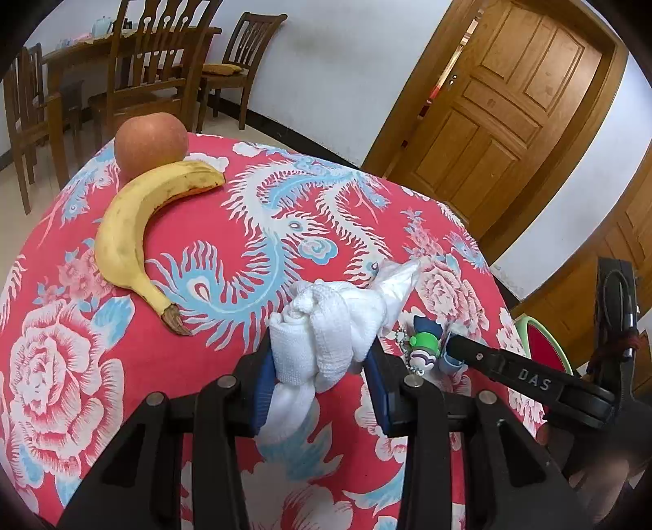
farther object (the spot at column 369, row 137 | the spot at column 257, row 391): spot at column 369, row 137
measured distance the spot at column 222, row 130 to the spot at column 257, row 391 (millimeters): 1862
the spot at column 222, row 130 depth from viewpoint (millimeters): 1462
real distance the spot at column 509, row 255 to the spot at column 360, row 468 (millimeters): 1512
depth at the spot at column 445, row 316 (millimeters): 226
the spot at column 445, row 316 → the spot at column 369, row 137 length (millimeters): 1349
